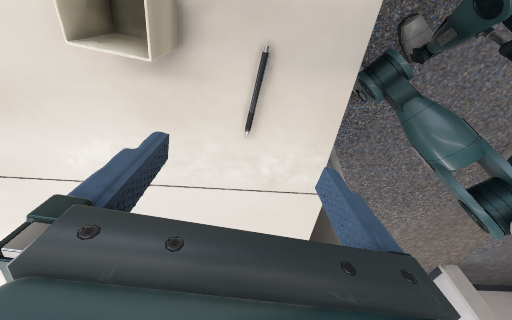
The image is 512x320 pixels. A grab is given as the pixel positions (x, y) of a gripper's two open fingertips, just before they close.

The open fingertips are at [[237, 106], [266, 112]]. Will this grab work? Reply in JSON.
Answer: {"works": true}

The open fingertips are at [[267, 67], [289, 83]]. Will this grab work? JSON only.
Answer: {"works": false, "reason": "finger_hits_object"}

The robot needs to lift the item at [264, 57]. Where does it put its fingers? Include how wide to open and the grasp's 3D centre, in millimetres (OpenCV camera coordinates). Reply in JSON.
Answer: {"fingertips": [[244, 88], [266, 102]], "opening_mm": 39, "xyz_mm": [0, -96, 314]}

